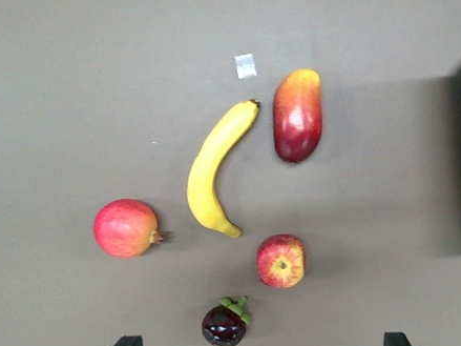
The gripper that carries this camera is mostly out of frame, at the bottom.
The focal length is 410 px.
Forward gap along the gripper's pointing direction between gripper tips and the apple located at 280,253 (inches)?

14.3 inches

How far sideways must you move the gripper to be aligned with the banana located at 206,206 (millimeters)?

104 millimeters to the left

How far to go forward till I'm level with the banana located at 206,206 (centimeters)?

37.7 centimeters

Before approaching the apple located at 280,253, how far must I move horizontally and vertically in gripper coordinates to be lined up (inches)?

0.2 inches to the left / 2.1 inches down

